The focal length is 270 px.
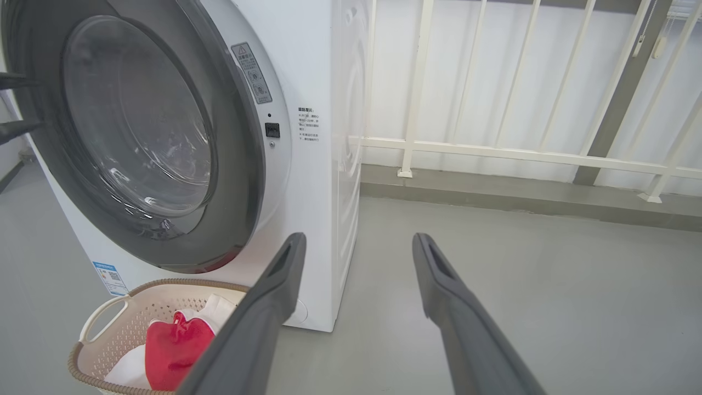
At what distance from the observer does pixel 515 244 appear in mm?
1001

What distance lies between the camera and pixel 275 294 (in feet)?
0.265

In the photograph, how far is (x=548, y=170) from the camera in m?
1.381

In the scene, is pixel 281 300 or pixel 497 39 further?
pixel 497 39

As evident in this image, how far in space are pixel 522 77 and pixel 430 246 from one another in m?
1.469

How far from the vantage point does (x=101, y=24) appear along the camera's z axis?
1.207 ft

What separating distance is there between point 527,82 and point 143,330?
1639 mm

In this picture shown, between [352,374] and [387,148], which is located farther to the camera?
[387,148]

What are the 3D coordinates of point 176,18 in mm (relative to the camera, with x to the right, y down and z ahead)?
(-212, -245, 323)

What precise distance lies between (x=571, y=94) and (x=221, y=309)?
1.646 metres

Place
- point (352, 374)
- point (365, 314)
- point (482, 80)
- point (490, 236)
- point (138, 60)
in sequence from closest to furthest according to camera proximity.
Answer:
point (138, 60), point (352, 374), point (365, 314), point (490, 236), point (482, 80)

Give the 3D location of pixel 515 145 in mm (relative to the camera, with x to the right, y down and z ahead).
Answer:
(824, -358, 1318)

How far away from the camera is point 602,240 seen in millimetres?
1033

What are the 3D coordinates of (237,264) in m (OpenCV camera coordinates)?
(-0.231, 0.097, 0.558)

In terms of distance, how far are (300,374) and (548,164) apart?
4.963 ft

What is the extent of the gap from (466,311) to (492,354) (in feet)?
0.040

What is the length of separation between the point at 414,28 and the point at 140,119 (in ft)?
3.719

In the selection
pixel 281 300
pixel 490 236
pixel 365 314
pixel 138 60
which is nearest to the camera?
pixel 281 300

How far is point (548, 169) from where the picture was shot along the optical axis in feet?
4.514

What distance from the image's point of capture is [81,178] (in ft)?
1.570

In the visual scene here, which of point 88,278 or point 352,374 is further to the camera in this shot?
point 88,278

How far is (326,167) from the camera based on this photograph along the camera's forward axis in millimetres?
422

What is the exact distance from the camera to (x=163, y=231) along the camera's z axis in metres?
0.504
